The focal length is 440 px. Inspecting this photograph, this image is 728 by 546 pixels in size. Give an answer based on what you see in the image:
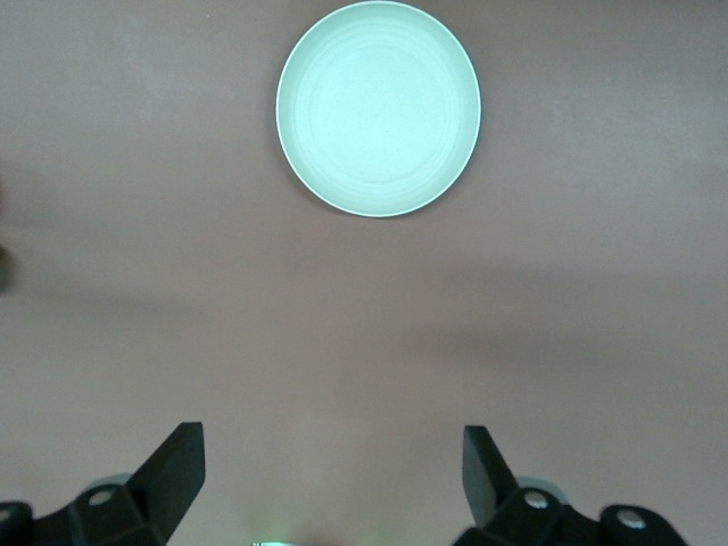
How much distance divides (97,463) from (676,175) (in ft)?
2.801

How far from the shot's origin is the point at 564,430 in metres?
0.615

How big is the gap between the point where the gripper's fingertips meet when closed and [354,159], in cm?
39.7

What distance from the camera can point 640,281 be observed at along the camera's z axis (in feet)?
1.837

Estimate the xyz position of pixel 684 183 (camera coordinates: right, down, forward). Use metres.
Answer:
(0.384, -0.110, 0.528)

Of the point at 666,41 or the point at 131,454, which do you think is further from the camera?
the point at 131,454

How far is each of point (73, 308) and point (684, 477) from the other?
88.2cm

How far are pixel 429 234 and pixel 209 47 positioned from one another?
327 millimetres

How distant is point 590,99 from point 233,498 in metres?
0.708

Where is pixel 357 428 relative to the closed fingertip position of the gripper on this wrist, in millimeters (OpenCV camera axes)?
(-2, 153, 446)

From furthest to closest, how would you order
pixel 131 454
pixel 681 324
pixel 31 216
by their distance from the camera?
pixel 131 454 > pixel 681 324 > pixel 31 216

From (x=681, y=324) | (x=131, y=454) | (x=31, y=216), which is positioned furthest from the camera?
(x=131, y=454)

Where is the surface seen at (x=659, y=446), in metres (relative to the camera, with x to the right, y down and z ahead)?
(0.419, 0.246, 0.625)

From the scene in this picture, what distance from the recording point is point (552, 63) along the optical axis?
49.2 centimetres

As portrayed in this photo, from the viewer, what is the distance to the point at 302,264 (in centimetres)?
54.7

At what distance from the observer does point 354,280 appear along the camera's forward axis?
55.4cm

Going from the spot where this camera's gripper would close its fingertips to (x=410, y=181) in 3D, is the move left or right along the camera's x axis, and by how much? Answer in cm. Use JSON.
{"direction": "right", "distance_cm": 6.1}

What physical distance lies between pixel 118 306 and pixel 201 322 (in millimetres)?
107

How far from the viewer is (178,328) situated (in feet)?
1.860

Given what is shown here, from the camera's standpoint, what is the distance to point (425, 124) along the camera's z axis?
501mm

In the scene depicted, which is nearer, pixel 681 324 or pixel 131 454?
pixel 681 324

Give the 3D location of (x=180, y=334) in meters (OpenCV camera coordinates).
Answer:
(-0.242, 0.078, 0.569)

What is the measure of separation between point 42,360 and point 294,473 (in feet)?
1.216

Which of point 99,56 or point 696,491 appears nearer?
point 99,56

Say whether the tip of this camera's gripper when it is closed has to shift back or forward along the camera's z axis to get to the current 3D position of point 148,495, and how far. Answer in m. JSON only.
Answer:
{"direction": "back", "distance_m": 0.051}

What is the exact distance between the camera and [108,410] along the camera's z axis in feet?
1.956

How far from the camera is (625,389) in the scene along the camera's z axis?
0.600m
